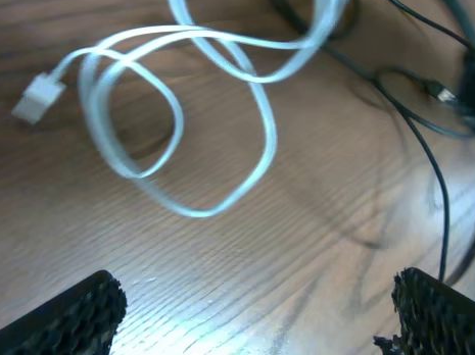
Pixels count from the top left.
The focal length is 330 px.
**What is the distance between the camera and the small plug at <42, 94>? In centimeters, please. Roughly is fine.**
Looking through the camera, the small plug at <42, 94> is about 19 cm away.

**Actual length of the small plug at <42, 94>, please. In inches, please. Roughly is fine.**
The overall length of the small plug at <42, 94> works out to 1 in.

